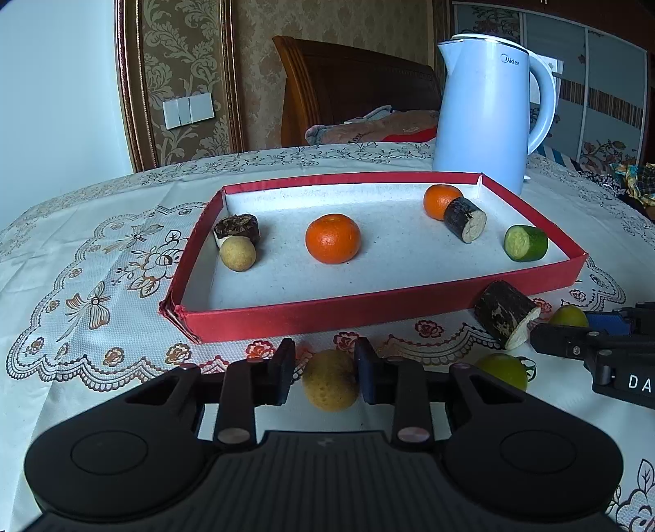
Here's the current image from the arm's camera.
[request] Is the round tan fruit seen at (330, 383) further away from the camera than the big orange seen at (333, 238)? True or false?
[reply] false
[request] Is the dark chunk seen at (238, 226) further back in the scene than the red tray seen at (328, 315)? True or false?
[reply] true
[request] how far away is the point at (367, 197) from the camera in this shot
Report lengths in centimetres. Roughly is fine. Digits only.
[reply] 34
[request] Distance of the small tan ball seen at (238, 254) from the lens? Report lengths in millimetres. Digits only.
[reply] 226
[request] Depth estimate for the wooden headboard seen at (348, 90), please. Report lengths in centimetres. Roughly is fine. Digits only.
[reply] 125
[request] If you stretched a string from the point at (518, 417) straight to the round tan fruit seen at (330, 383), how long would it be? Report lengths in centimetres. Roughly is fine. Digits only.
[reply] 9
